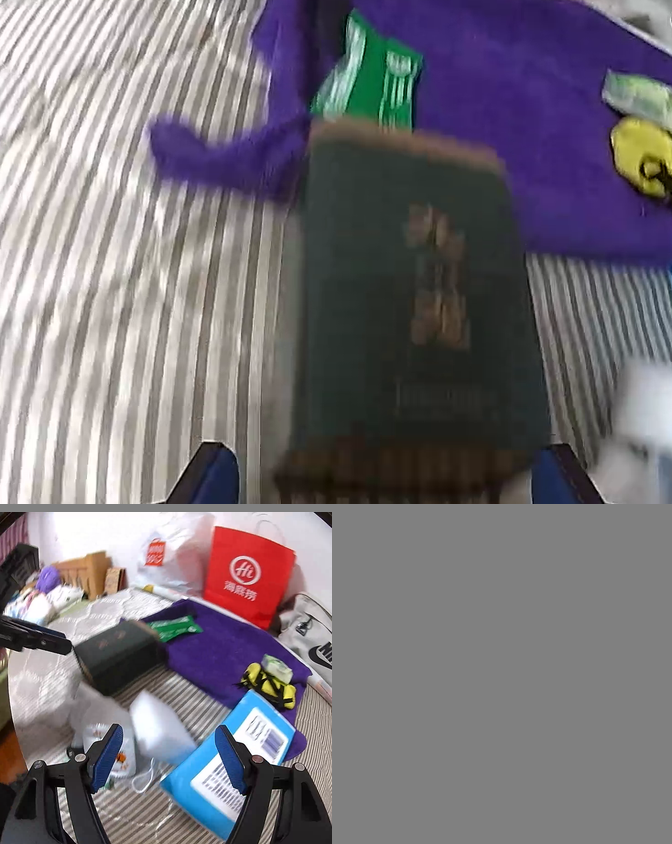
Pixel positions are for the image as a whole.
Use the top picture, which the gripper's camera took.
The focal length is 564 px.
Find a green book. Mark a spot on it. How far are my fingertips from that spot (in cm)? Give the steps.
Where the fingertips would meet: pixel (384, 456), depth ~ 13.1 cm
Green book: pixel (409, 305), depth ~ 16.1 cm
Ahead = object depth - fingertip depth = 16.1 - 13.1 = 3.0 cm
Right of the fingertips ~ 0.7 cm
Down from the fingertips ~ -3.6 cm
Straight-line distance = sqrt(ahead**2 + right**2 + down**2) = sqrt(3.0**2 + 0.7**2 + (-3.6)**2) = 4.7 cm
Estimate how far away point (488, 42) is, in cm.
36.0
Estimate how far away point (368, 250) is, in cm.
16.7
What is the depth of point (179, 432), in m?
0.18
